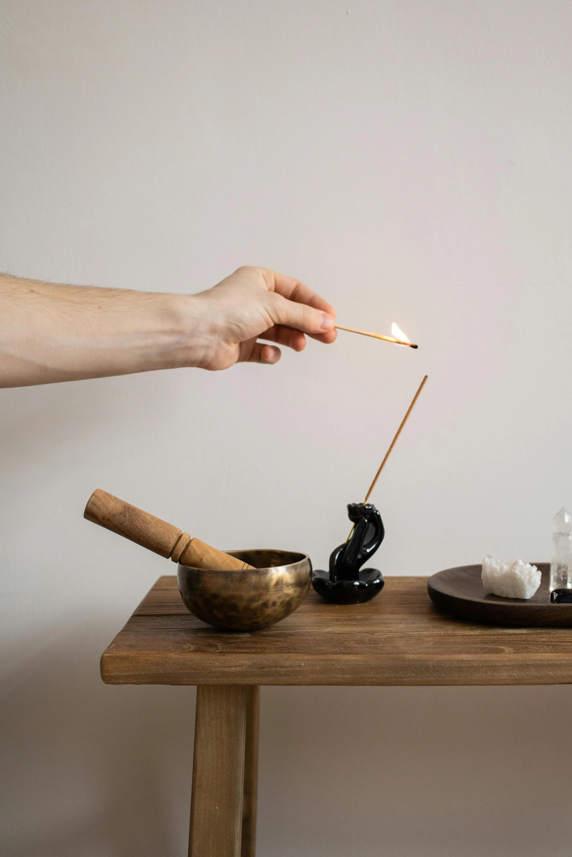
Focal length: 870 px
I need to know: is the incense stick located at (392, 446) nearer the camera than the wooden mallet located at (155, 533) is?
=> No.
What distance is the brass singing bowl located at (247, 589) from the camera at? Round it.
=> About 67 cm.
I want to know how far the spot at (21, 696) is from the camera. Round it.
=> About 97 cm.
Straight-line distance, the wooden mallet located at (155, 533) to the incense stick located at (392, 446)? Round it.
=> About 25 cm.
